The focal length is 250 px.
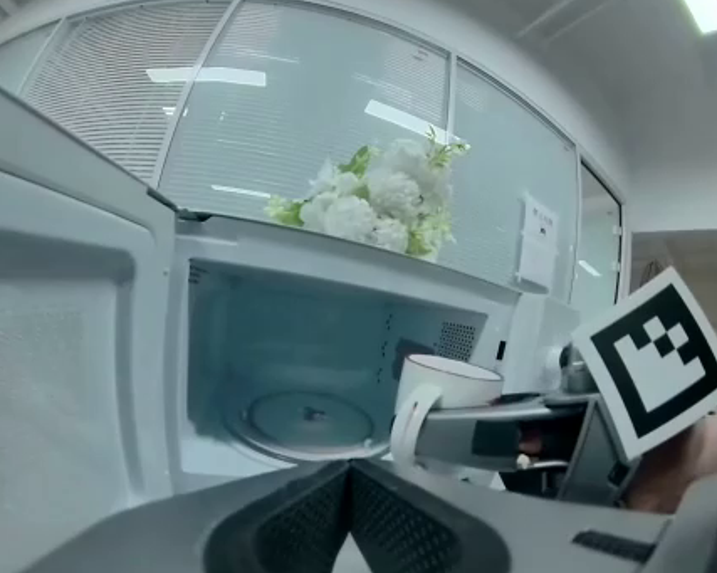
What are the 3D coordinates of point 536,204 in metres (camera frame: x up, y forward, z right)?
(0.491, 1.270, 0.979)

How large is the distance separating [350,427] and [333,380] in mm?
155

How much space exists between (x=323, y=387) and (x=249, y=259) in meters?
0.32

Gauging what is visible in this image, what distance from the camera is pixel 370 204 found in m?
0.23

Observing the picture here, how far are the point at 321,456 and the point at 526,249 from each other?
1.42 metres

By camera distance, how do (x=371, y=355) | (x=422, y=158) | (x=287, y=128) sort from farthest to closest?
(x=287, y=128) > (x=371, y=355) > (x=422, y=158)

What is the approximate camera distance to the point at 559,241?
1.34m

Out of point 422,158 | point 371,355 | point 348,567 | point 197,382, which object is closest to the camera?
point 348,567

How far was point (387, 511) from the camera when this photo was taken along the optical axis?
0.204 ft

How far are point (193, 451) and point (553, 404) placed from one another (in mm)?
282

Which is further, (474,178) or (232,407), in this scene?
(474,178)

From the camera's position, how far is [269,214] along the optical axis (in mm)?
207

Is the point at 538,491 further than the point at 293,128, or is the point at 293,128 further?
the point at 293,128

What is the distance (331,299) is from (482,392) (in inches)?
13.29

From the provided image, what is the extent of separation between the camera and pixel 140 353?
0.380ft

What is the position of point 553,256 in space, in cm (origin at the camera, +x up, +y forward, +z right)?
(21.8, 130.8, 112.8)

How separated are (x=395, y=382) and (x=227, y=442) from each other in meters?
0.27

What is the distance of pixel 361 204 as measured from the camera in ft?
0.70

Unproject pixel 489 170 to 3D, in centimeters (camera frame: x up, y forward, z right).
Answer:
(58.6, 116.6, 63.5)

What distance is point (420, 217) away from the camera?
0.24m

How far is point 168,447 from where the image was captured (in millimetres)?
139

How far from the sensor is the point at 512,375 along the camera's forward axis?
9.63 inches

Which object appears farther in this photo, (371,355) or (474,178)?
(474,178)
